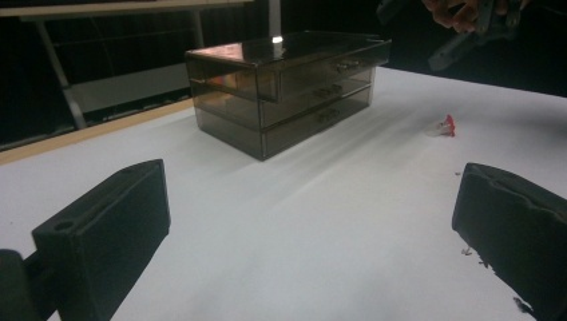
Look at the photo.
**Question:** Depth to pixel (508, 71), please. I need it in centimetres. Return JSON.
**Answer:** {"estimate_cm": 55.7}

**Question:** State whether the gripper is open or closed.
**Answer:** It's open.

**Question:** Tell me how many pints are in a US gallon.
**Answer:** 8 pints

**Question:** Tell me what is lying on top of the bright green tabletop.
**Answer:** The tabletop is white rather than green, and a smoky see-through drawer unit and a small red and whitish item are on it.

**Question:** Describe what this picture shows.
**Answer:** Between two dark gripper fingers, a white table holds a smoky translucent set of drawers and a small red and whitish object, with a hand and dark equipment at the upper right.

